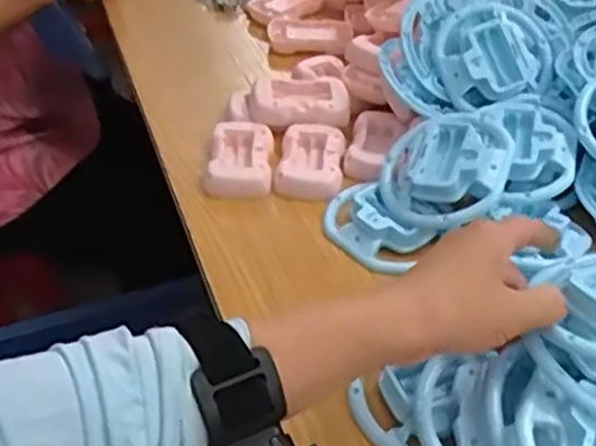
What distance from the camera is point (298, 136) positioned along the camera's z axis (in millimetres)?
651

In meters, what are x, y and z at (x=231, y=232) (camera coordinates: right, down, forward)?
(-0.050, 0.007, 0.588)

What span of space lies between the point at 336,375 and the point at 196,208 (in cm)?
27.4

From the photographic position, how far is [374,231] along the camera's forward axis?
1.819 feet

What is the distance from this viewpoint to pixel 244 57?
87.3 centimetres

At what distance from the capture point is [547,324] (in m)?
0.39

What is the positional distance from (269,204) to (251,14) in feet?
1.08

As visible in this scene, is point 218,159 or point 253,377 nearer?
point 253,377

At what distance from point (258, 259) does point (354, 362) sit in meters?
0.23

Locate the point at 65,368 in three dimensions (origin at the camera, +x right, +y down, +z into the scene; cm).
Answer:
(-9.2, 5.7, 31.5)

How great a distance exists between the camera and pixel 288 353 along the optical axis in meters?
0.34

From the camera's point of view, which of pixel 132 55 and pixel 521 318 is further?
pixel 132 55

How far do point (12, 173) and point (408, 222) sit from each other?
522 millimetres

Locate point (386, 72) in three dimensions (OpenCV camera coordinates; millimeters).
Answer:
(74, -126, 636)

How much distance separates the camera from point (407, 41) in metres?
0.64

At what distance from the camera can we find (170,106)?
0.82m

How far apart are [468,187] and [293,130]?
173 millimetres

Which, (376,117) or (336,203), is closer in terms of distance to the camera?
(336,203)

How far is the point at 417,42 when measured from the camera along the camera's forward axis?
643mm

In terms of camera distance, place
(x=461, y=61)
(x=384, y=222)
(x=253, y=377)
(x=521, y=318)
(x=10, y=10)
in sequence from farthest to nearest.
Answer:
(x=10, y=10), (x=461, y=61), (x=384, y=222), (x=521, y=318), (x=253, y=377)

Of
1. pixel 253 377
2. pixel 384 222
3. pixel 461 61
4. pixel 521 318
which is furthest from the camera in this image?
pixel 461 61

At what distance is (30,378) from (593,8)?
584 millimetres

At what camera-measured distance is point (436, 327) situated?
357 millimetres
